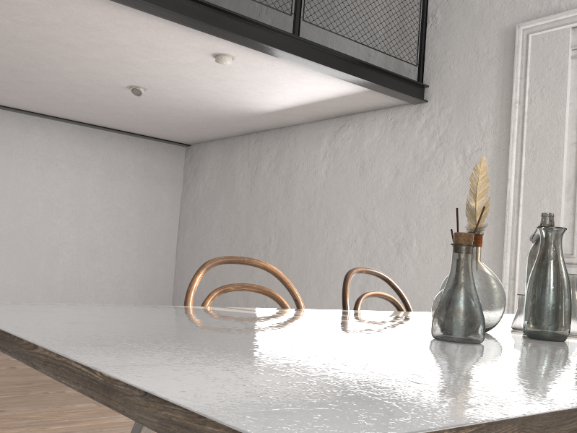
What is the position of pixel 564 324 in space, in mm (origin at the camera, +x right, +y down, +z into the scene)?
(606, 237, 1413)

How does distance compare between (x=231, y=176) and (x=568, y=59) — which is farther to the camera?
(x=231, y=176)

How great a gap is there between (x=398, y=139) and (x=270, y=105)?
130 cm

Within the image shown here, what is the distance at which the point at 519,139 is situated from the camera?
4981 mm

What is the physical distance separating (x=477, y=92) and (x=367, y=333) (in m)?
4.48

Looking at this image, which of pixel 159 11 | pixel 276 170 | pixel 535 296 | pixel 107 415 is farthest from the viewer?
pixel 276 170

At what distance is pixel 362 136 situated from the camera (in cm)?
629

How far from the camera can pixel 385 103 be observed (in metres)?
5.89

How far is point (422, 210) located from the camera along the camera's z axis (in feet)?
18.5

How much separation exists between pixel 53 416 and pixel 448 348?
2.91m

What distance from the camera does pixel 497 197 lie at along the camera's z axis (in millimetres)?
5078

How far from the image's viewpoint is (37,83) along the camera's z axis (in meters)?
6.12

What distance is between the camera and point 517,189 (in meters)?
4.94

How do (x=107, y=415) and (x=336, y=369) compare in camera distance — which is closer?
(x=336, y=369)

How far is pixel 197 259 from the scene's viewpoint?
835 cm

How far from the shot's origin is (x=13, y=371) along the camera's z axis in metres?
4.55

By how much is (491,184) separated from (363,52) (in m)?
2.07

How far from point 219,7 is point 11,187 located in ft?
14.1

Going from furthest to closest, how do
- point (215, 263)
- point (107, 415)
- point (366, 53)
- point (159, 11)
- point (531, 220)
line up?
point (366, 53)
point (531, 220)
point (159, 11)
point (107, 415)
point (215, 263)

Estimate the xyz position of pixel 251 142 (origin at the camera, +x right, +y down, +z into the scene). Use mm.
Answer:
(-443, -884, 7703)

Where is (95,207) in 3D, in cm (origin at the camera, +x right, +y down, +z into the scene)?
(-243, -11, 805)

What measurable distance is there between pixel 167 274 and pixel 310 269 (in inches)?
110

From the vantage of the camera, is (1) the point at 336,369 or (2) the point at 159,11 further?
(2) the point at 159,11
